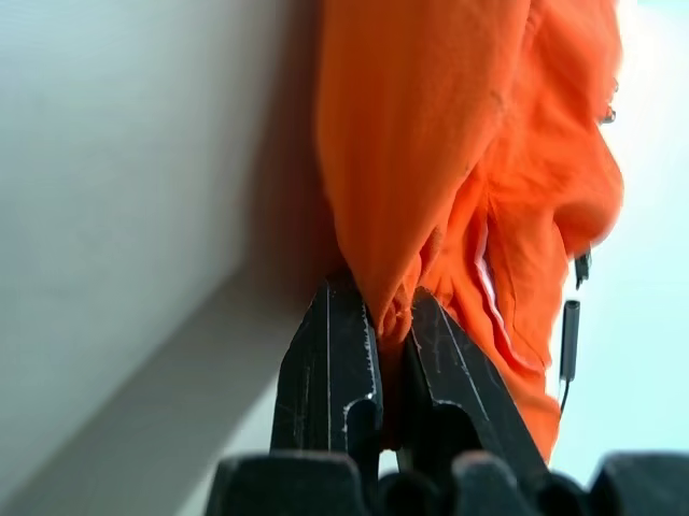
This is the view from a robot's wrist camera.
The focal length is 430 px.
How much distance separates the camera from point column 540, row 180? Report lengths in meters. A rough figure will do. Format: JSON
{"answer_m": 0.14}
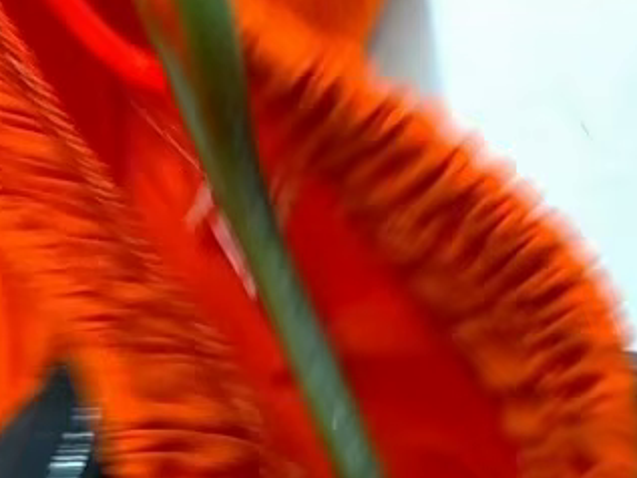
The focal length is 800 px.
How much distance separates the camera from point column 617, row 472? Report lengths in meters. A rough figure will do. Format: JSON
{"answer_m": 0.07}
